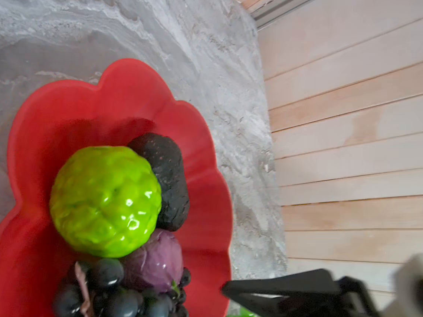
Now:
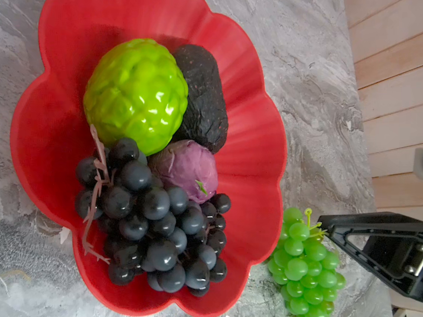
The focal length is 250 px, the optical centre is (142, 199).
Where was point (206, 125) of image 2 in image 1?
[172, 212]
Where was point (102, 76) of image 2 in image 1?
[78, 190]
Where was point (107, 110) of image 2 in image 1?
[83, 227]
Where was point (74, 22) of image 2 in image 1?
[44, 128]
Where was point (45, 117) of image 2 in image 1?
[12, 246]
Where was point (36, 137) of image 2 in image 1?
[3, 276]
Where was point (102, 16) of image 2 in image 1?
[73, 114]
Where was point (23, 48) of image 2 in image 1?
out of view
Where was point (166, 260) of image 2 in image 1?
out of view
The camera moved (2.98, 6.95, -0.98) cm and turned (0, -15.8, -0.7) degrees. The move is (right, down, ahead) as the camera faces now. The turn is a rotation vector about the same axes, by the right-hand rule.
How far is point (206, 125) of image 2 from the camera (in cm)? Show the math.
Match in image 1: (172, 212)
Lens distortion: small, but non-square pixels can throw off triangulation
Estimated depth ≈ 21.0 cm
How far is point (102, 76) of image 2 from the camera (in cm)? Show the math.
Match in image 1: (78, 190)
Lens distortion: small, but non-square pixels can throw off triangulation
Estimated depth ≈ 16.0 cm
